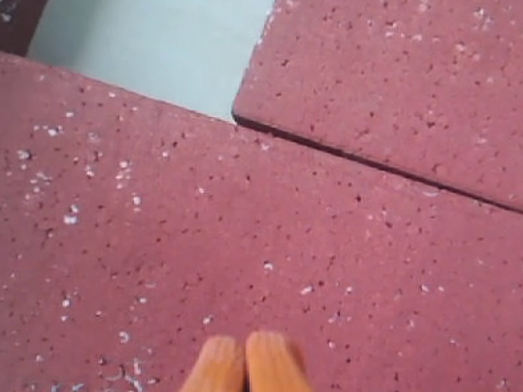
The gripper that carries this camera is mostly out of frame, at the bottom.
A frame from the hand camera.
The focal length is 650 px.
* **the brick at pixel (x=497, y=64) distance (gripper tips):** 5.4 in
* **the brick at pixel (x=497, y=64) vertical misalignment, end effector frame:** up 1.7 in
